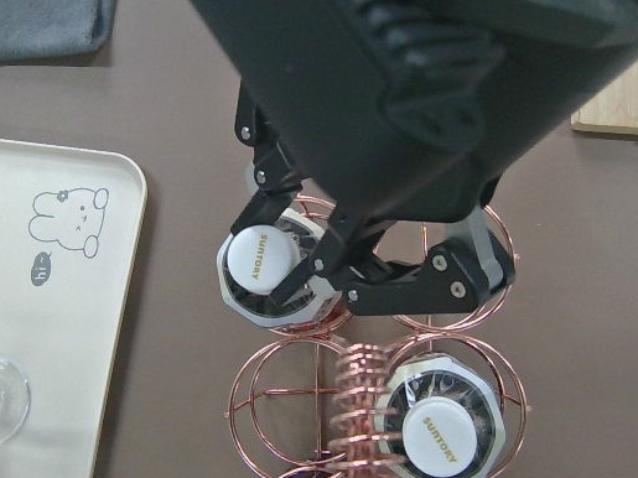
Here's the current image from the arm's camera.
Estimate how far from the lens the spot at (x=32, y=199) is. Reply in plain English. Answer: In this image, the depth of the spot at (x=32, y=199) is roughly 487 mm.
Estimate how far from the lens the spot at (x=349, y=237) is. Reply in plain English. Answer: In this image, the depth of the spot at (x=349, y=237) is roughly 225 mm.
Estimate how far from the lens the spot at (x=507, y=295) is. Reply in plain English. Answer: In this image, the depth of the spot at (x=507, y=295) is roughly 461 mm.
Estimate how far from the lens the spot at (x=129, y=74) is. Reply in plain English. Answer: In this image, the depth of the spot at (x=129, y=74) is roughly 505 mm.
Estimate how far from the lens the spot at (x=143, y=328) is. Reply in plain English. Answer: In this image, the depth of the spot at (x=143, y=328) is roughly 467 mm.
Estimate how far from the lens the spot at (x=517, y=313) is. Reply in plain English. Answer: In this image, the depth of the spot at (x=517, y=313) is roughly 460 mm.
